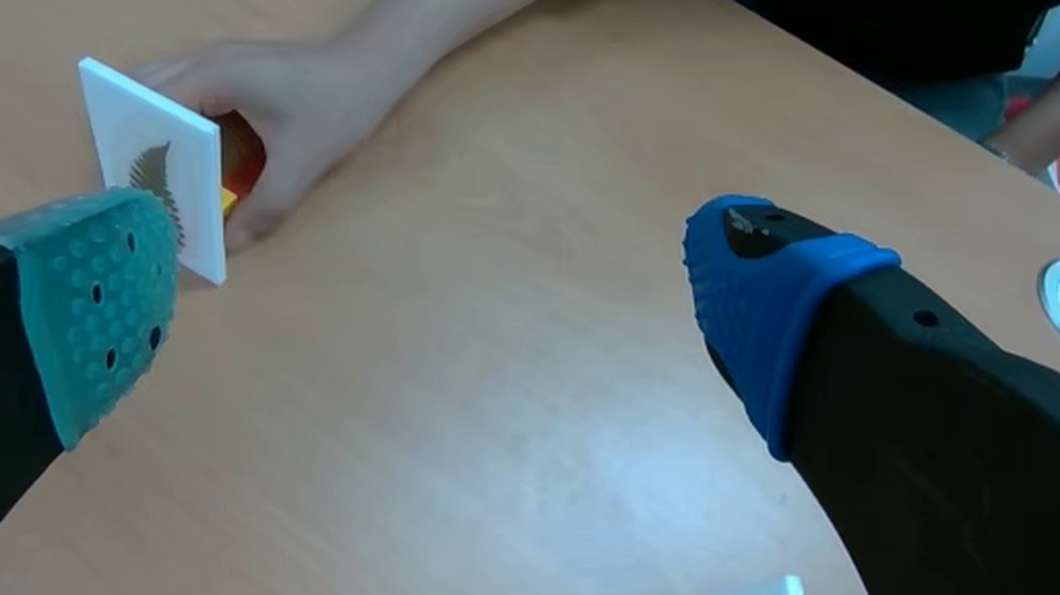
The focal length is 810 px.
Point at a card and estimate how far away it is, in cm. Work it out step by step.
Location: (158, 147)
Edge pixels: (79, 68), (223, 220)
Span in the image = √((223 - 79)² + (220 - 68)²) = 209 px
Actual span ≈ 8.3 cm
Depth = focal length × actual span / span in the image = 810 × 8.3 / 209 = 32.2 cm
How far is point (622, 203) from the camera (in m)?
0.484
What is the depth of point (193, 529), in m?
0.331
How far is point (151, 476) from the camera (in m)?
0.338
